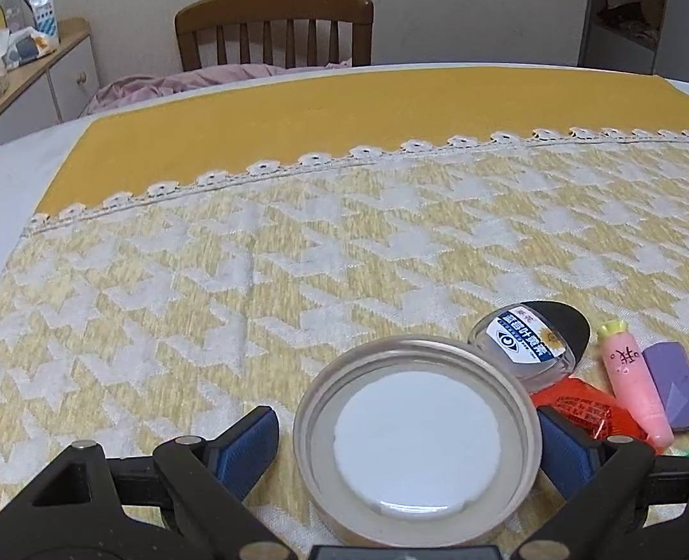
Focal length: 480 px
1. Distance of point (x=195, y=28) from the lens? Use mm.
914 millimetres.
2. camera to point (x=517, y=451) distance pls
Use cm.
12.2 centimetres.
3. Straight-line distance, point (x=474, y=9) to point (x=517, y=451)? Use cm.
121.1 centimetres.
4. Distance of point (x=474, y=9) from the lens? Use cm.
104.4 centimetres.
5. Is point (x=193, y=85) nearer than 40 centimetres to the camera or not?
No.
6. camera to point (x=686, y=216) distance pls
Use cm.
25.4 centimetres.
